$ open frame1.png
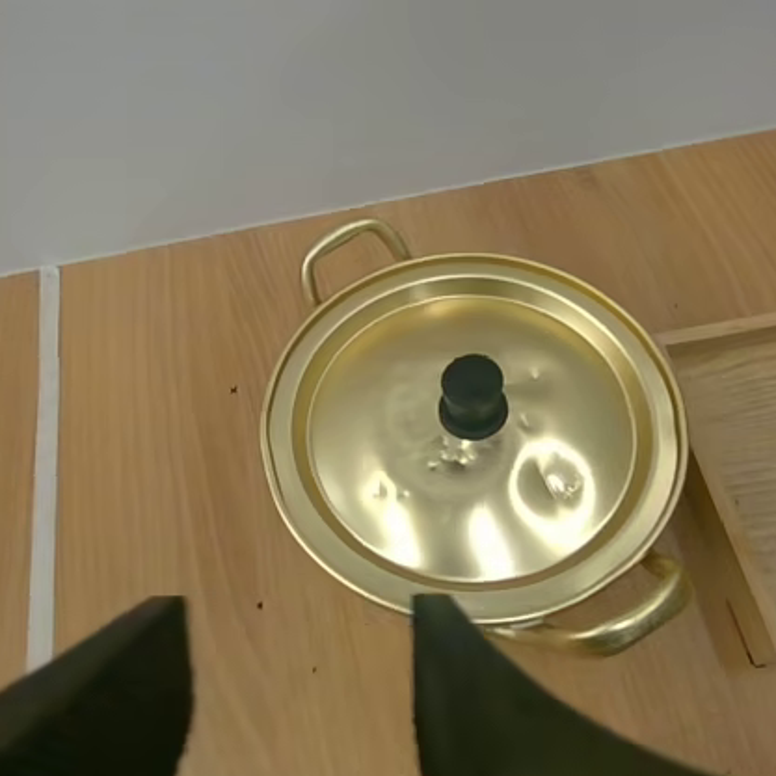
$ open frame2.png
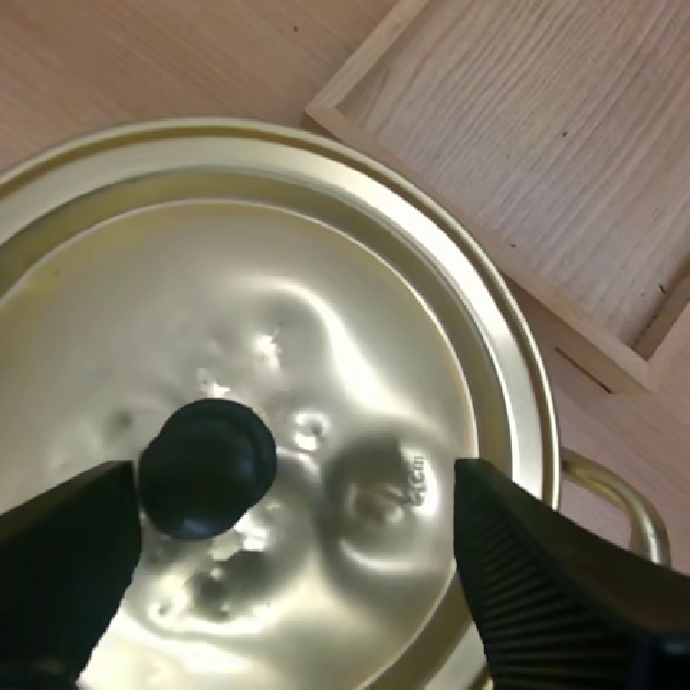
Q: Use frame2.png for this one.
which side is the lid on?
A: left
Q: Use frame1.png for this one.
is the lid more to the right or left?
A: right
